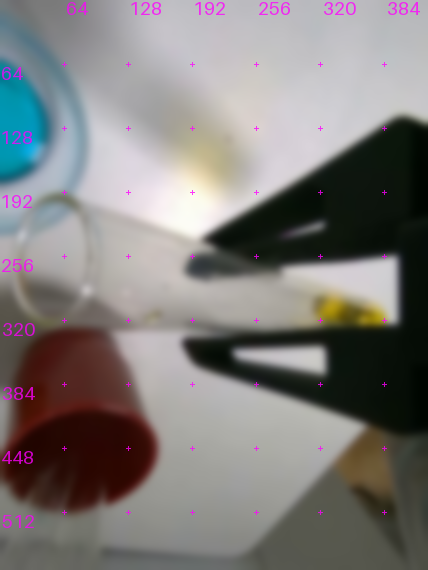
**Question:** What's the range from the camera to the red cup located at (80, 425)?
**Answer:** roughly 0.267 m

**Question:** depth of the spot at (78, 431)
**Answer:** roughly 0.261 m

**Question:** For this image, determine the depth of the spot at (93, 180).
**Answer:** roughly 0.247 m

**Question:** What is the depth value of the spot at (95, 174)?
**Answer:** roughly 0.246 m

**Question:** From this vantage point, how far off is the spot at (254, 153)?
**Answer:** roughly 0.271 m

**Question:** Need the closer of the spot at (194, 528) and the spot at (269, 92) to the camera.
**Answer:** the spot at (269, 92)

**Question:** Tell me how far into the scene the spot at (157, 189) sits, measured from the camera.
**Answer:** roughly 0.261 m

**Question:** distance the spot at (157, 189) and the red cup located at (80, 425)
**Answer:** roughly 0.160 m

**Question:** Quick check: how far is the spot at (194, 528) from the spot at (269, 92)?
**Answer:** roughly 0.416 m

